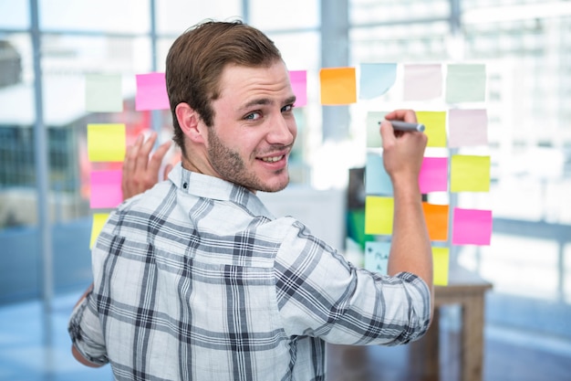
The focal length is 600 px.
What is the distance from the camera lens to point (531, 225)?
12.7ft

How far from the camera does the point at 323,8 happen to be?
12.3 feet

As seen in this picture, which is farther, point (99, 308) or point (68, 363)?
point (68, 363)

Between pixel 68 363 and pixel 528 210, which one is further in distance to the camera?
pixel 528 210

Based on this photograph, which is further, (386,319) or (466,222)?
(466,222)

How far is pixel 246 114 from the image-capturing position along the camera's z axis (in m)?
0.92

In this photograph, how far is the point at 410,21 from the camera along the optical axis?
382 cm

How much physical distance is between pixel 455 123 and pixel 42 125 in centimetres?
299

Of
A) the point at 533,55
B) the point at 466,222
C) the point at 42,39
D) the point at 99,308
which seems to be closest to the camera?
the point at 99,308

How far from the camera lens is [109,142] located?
1.26m

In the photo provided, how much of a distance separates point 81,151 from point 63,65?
82 cm

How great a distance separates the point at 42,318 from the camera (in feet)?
11.8

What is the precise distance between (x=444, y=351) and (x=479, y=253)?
85 cm

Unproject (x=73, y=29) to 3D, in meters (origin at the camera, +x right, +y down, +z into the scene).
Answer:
(-1.23, -0.93, 3.48)

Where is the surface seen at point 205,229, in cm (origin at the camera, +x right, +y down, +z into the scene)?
(-11, 6, 86)

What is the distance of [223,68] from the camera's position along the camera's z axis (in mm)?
899

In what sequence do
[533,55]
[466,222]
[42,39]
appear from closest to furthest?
[466,222]
[42,39]
[533,55]

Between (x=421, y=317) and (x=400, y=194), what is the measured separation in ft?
0.81

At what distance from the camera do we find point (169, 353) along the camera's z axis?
906 millimetres

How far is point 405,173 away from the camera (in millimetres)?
1064

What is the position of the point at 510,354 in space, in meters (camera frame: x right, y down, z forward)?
(1.26, 0.92, 3.37)

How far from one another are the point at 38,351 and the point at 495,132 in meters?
3.01

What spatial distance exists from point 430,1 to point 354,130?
108 centimetres
